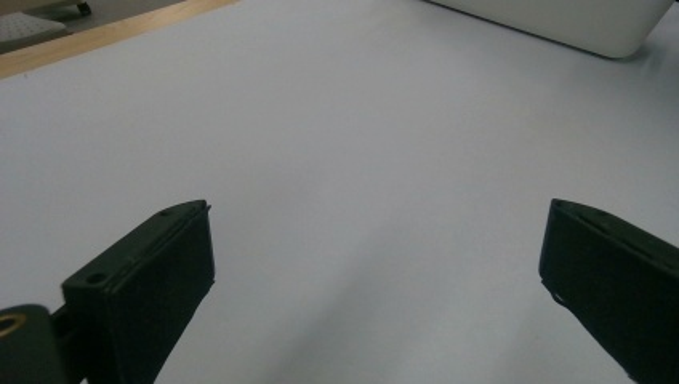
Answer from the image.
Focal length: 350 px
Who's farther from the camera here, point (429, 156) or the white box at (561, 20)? the white box at (561, 20)
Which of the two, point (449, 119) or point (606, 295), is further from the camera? point (449, 119)
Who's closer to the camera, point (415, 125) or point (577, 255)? point (577, 255)
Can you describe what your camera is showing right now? I see the two dark fingers of my gripper over a mostly bare white tabletop with a light wooden edge, and part of a pale, round-cornered object at the top right.
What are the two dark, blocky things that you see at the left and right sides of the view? They are the fingers of my gripper.
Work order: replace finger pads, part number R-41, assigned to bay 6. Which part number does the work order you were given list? The work order lists part number R-41.
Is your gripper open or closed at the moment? My gripper is open.
